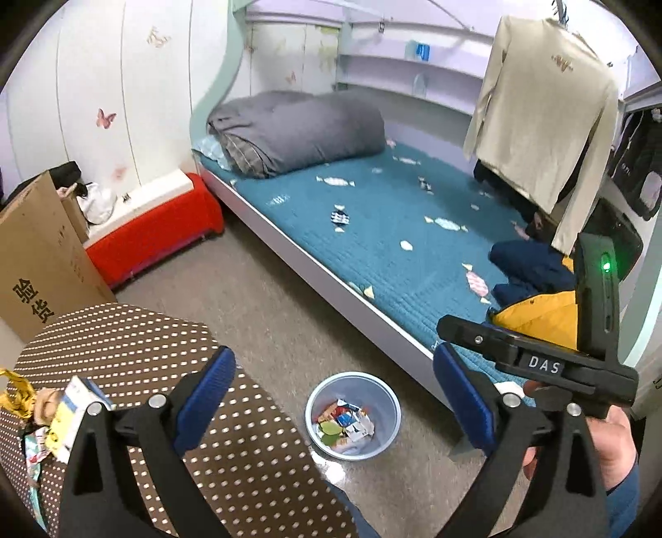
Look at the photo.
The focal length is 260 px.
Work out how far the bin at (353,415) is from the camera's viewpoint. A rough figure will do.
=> 755 millimeters.
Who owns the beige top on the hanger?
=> Can't tell from the photo.
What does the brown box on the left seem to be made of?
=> Cardboard.
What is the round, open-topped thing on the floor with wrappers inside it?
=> It is a trash bin.
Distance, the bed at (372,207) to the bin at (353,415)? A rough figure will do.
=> 750 millimeters.
